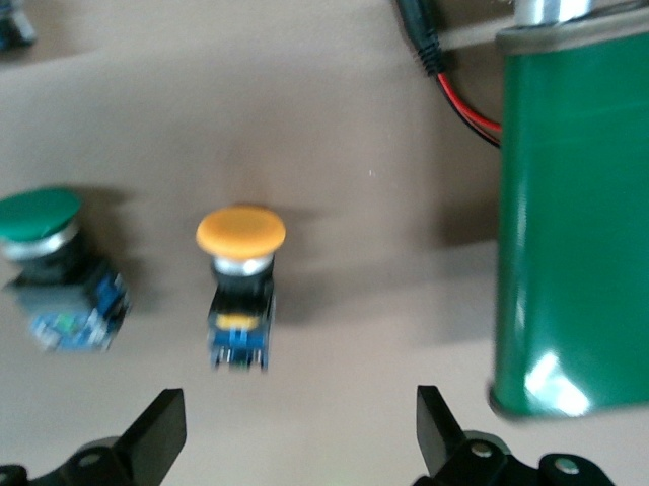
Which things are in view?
In view are a green-capped button, an orange-capped button, a glossy green object with a metallic top, a cable with red and black wires, part of a dark object in the upper corner and two black gripper fingers.
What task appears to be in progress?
A gripper appears to be positioned over several objects on a surface, possibly in order to pick one up.
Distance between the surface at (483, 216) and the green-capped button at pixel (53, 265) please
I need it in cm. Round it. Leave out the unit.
20
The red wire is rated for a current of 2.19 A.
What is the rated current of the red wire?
The red wire is rated for a current of 2.19 A.
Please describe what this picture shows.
The picture shows a pale surface holding a green-capped push button, an orange-capped push button, a large glossy green object and a cable with red and black wires, with two black gripper fingers at the lower edge.
